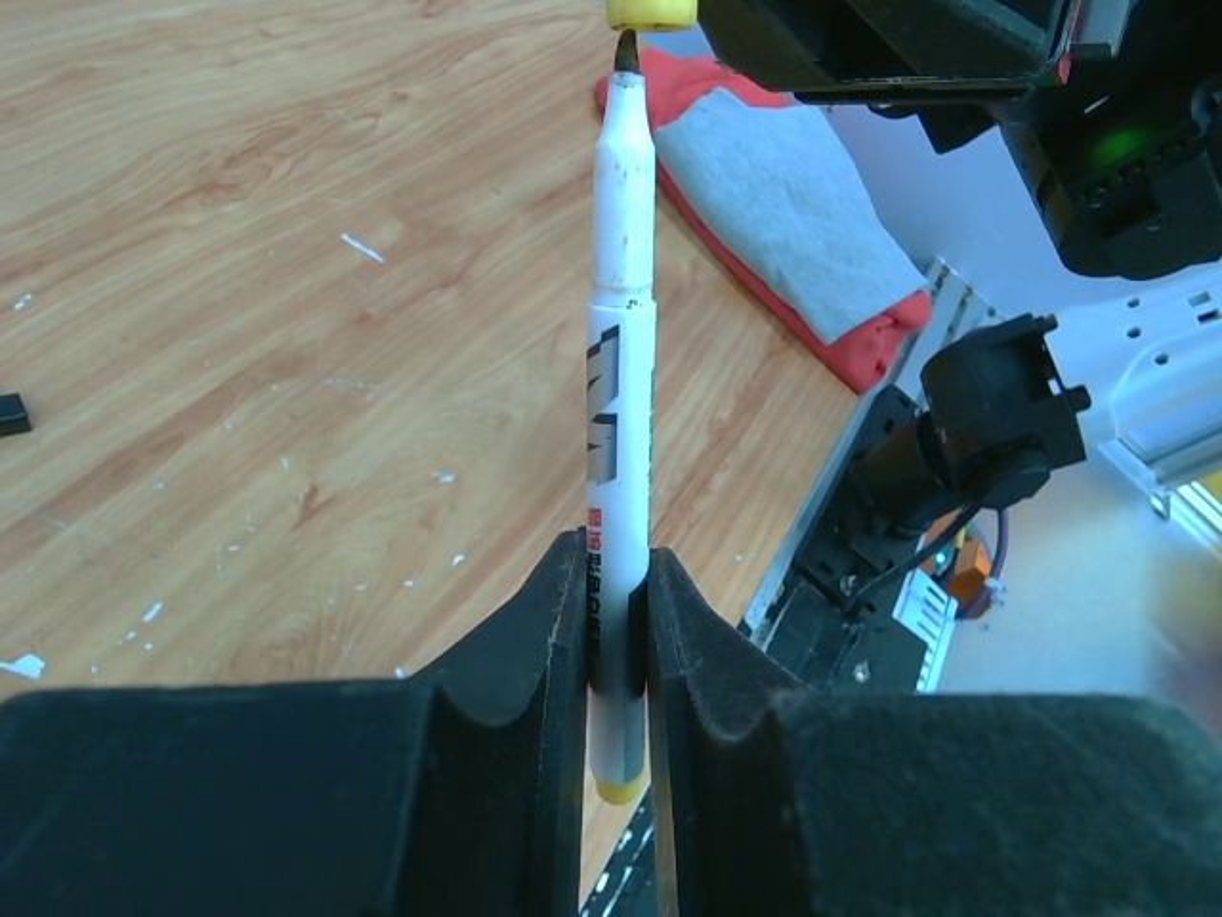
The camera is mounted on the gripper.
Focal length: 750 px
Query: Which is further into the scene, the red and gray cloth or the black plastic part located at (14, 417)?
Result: the red and gray cloth
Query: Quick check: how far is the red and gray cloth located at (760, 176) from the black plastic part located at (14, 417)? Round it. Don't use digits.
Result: forty-seven centimetres
